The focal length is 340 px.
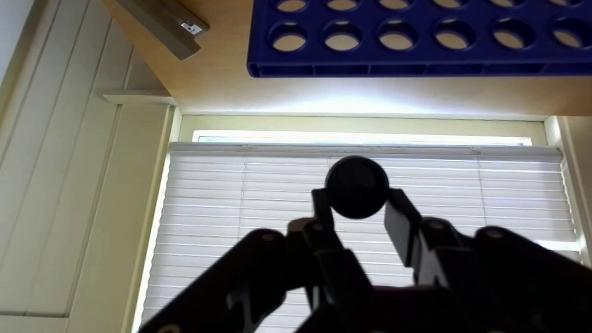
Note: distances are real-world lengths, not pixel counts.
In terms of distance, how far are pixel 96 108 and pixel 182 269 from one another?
0.45m

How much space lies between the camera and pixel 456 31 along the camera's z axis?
22.0 cm

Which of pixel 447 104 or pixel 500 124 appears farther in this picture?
pixel 500 124

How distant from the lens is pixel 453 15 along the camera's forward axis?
0.21 metres

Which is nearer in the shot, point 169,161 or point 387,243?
point 387,243

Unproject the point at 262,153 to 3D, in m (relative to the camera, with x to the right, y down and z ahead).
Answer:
(-0.080, -0.035, 0.776)

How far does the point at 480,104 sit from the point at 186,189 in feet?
2.17

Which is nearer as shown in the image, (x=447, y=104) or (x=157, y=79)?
(x=447, y=104)

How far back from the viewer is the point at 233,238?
716 millimetres

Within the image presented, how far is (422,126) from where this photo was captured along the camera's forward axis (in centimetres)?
80.4

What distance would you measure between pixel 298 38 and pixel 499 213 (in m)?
0.66

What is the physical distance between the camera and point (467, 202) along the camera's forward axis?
72.5 centimetres

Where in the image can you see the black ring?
(356, 187)

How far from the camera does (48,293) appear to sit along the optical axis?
687mm

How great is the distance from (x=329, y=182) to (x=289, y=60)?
0.09m

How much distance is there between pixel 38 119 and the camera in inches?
32.59

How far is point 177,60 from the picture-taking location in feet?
1.95

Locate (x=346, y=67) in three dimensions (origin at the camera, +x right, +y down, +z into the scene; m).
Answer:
(0.031, -0.064, 0.215)
